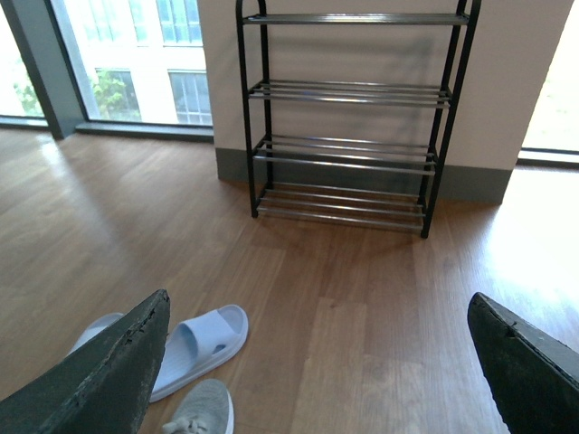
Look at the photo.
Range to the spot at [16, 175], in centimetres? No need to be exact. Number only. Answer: 134
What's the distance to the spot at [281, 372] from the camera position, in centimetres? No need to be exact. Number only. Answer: 65
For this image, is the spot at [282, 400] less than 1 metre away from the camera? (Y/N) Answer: Y.
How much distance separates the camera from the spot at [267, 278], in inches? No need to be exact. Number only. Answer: 33
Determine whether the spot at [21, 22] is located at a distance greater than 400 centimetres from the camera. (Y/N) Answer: N.
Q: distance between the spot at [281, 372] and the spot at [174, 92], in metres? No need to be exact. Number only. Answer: 1.59
